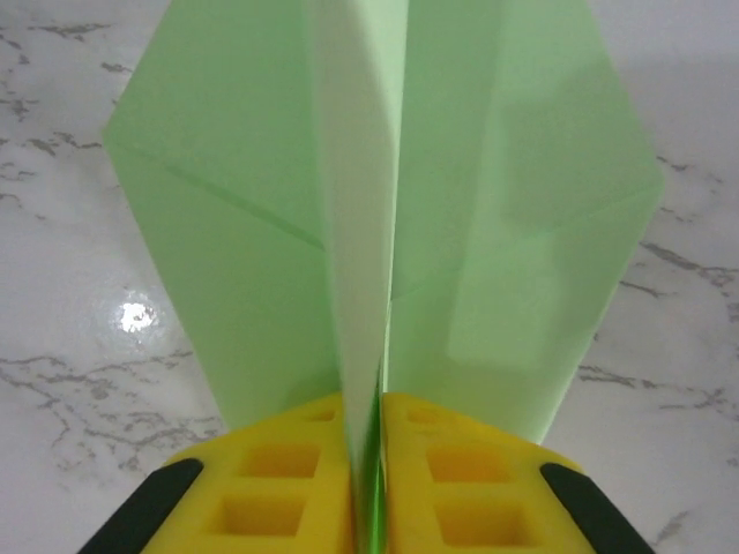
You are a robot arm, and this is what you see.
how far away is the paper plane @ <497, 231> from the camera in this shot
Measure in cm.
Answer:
approx. 9 cm
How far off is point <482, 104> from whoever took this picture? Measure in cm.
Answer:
approx. 9 cm
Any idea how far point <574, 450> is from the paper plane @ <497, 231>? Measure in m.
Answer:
approx. 0.05 m
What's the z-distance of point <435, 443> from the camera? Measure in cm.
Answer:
approx. 7 cm
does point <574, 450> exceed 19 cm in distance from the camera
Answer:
no
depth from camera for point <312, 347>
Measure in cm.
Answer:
approx. 10 cm
